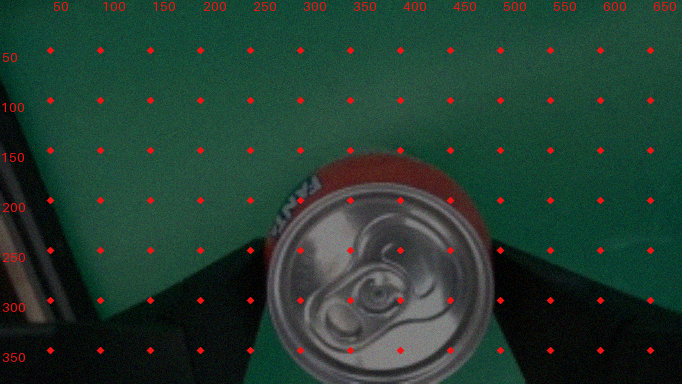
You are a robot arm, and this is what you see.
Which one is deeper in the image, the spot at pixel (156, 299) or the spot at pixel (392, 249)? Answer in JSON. {"estimate": "spot at pixel (392, 249)"}
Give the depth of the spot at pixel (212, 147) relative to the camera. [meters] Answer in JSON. {"estimate_m": 0.213}
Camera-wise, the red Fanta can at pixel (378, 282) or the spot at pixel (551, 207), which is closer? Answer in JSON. {"estimate": "red Fanta can at pixel (378, 282)"}
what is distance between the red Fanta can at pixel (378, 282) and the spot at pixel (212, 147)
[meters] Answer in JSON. {"estimate_m": 0.162}
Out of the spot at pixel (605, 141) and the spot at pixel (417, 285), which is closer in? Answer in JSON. {"estimate": "spot at pixel (417, 285)"}
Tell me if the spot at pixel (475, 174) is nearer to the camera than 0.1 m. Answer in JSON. {"estimate": false}
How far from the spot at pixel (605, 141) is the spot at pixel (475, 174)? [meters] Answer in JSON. {"estimate_m": 0.081}
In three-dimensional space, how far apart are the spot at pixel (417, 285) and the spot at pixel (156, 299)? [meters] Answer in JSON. {"estimate_m": 0.060}
